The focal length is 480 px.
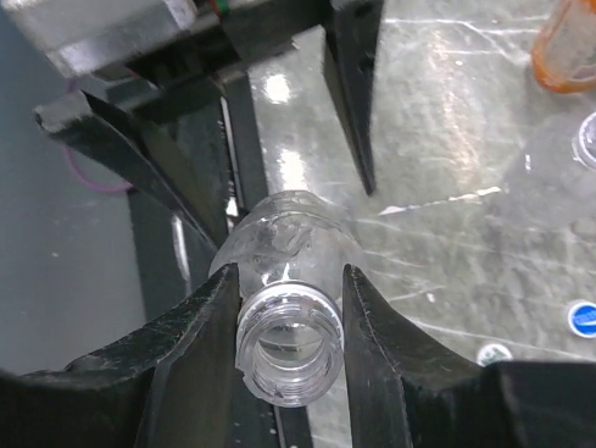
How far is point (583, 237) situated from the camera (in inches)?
16.12

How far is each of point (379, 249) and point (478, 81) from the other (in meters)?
0.182

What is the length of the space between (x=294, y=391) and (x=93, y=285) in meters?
0.424

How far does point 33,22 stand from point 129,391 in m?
0.099

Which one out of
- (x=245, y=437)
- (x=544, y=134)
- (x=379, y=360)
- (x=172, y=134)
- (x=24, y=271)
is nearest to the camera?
(x=379, y=360)

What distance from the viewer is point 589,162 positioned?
238 millimetres

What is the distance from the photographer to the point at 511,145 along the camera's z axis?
1.408 ft

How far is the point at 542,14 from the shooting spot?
430 mm

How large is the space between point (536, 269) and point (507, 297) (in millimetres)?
35

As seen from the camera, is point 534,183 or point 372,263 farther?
point 372,263

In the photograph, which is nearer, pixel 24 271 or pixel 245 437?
pixel 245 437

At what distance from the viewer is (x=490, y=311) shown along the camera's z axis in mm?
423

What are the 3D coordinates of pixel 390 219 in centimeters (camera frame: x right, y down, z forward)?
(8.7, -0.5, 45.1)

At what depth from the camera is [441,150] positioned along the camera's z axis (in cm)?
44.4

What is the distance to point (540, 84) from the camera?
0.419m

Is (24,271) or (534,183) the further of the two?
(24,271)

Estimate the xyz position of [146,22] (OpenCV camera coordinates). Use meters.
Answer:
(-0.039, -0.052, 0.124)

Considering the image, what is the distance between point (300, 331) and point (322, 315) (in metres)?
0.011

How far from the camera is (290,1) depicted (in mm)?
177

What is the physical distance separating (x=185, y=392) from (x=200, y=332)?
0.013 metres

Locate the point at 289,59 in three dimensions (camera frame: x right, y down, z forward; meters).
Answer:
(-0.009, -0.168, 0.487)

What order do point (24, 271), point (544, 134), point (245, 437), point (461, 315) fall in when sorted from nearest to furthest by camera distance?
point (544, 134), point (461, 315), point (245, 437), point (24, 271)

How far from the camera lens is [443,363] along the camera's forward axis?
0.246ft
